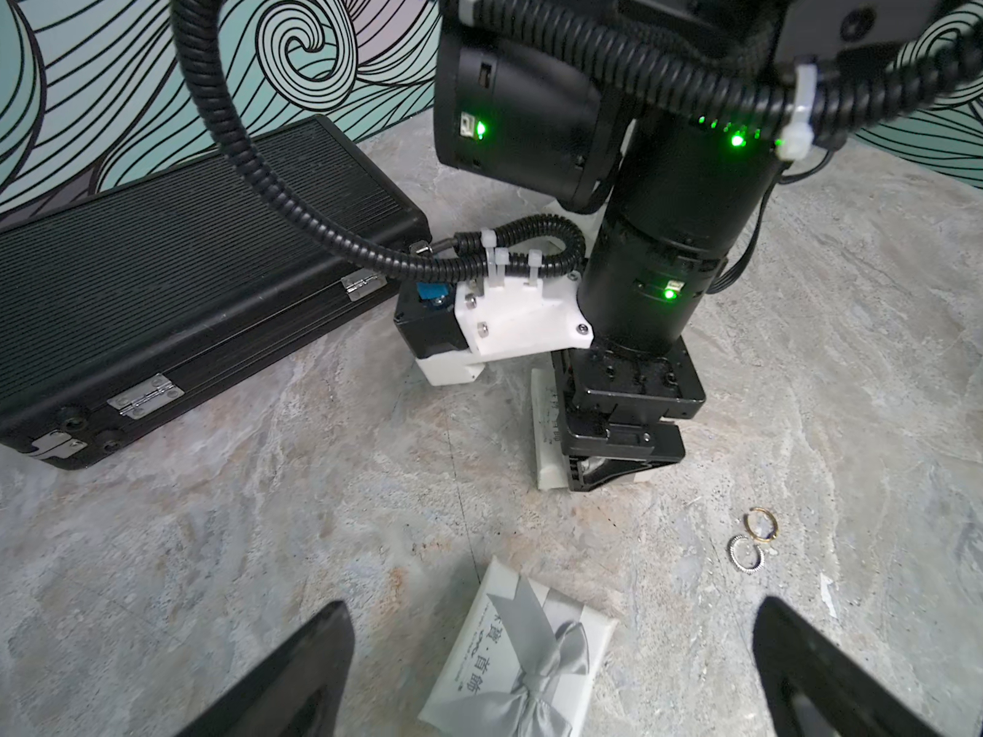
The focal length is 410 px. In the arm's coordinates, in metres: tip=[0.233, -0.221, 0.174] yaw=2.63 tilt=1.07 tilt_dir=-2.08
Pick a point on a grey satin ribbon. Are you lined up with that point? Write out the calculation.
Grey satin ribbon: pixel (501, 715)
Where the gripper would land if lowered straight down: (557, 646)
Offset right in the image ≈ -0.027 m
Offset up in the image ≈ -0.024 m
Image right, in the arm's axes = (cos(yaw), sin(yaw)) = (cos(2.63), sin(2.63)) = (-0.872, 0.490)
Image up, in the arm's axes = (-sin(yaw), cos(yaw)) = (-0.490, -0.872)
Move = offset right × image right + offset up × image up = -0.027 × (-0.872, 0.490) + (-0.024) × (-0.490, -0.872) = (0.035, 0.008) m
Target = tip + move = (0.233, -0.221) + (0.035, 0.008) = (0.268, -0.213) m
Length of the move = √(0.035² + 0.008²) = 0.036 m
Lined up (within 0.02 m)? 0.036 ≥ 0.02, so no
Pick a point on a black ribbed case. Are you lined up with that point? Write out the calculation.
Black ribbed case: pixel (144, 295)
Where the gripper would land if lowered straight down: (557, 646)
Offset right in the image ≈ -0.290 m
Offset up in the image ≈ 0.201 m
Image right, in the arm's axes = (cos(yaw), sin(yaw)) = (cos(2.63), sin(2.63)) = (-0.872, 0.490)
Image up, in the arm's axes = (-sin(yaw), cos(yaw)) = (-0.490, -0.872)
Move = offset right × image right + offset up × image up = -0.290 × (-0.872, 0.490) + 0.201 × (-0.490, -0.872) = (0.154, -0.317) m
Target = tip + move = (0.233, -0.221) + (0.154, -0.317) = (0.387, -0.538) m
Length of the move = √(0.154² + (-0.317)²) = 0.352 m
Lined up (within 0.02 m)? 0.352 ≥ 0.02, so no
